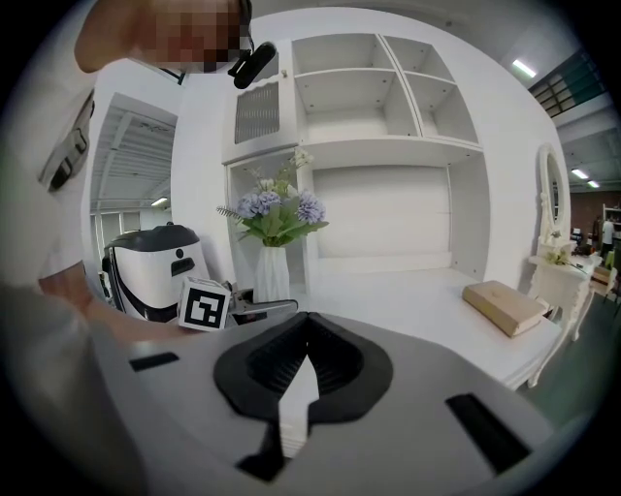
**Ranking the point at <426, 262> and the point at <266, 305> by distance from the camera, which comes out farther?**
The more distant is the point at <426, 262>.

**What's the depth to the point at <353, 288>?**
The point at <353, 288> sits about 52.6 cm away.

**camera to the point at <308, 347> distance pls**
About 9.8 cm.

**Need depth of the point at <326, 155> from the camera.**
Close to 47.7 cm.

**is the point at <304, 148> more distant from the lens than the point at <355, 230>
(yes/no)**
no

